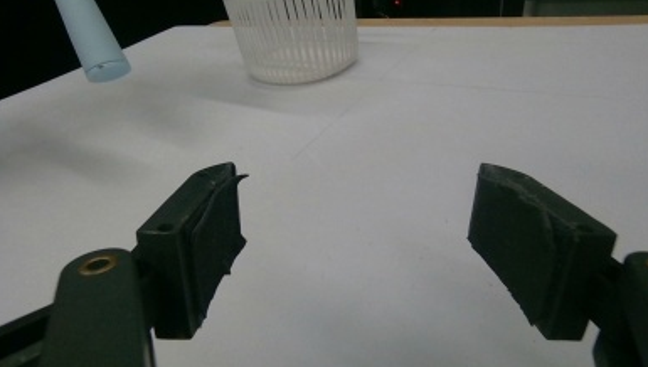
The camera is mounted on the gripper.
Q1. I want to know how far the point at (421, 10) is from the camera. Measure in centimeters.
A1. 163.4 cm

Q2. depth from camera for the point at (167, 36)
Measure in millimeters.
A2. 624 mm

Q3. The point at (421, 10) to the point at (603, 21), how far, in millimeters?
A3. 1408 mm

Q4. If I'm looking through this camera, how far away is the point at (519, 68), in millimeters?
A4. 308 mm

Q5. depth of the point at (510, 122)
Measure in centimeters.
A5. 24.6 cm

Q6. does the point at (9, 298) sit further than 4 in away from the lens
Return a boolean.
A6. True

